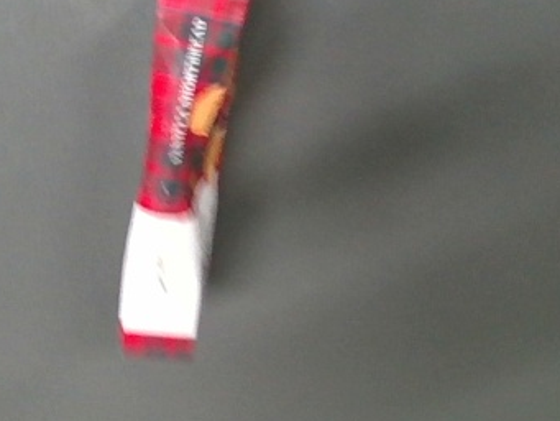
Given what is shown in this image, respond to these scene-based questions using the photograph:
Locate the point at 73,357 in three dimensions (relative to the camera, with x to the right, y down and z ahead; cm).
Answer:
(-15.9, 11.3, 47.8)

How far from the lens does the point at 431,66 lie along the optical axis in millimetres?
418

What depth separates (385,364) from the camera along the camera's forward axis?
0.51 meters

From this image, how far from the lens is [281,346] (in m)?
0.49

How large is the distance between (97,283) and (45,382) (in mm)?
100

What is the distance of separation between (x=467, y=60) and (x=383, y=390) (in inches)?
10.37

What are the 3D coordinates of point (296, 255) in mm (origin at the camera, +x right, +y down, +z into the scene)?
(12, 33, 461)

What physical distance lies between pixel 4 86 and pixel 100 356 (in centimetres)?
20.9

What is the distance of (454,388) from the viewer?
1.705ft

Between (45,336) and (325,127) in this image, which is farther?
(45,336)

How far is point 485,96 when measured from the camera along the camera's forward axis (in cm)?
42.8

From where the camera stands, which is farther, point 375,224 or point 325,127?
point 375,224

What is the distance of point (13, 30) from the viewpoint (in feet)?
1.27

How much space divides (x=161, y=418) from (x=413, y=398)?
0.21 metres

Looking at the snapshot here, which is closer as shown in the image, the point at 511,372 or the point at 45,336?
the point at 45,336

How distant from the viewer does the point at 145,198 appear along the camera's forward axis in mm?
367

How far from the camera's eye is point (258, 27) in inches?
15.70

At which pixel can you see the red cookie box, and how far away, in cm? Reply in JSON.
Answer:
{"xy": [186, 208], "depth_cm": 36.9}
